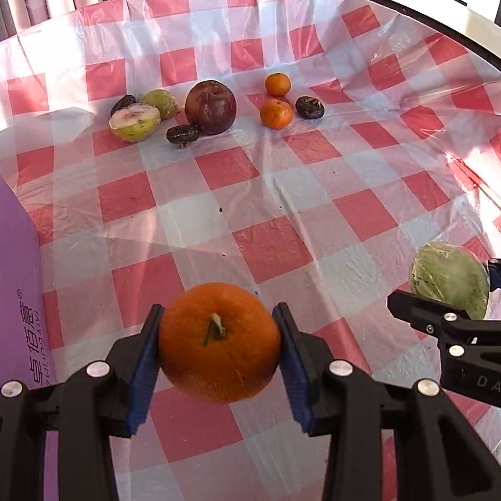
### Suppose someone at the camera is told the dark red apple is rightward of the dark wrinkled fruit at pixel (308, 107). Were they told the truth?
no

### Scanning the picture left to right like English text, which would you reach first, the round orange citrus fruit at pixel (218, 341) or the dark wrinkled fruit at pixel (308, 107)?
the round orange citrus fruit

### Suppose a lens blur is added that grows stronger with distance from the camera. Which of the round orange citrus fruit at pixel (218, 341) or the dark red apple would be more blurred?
the dark red apple

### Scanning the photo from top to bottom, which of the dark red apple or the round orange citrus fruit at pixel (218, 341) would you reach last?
the round orange citrus fruit

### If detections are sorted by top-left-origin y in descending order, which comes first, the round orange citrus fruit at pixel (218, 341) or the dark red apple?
the round orange citrus fruit

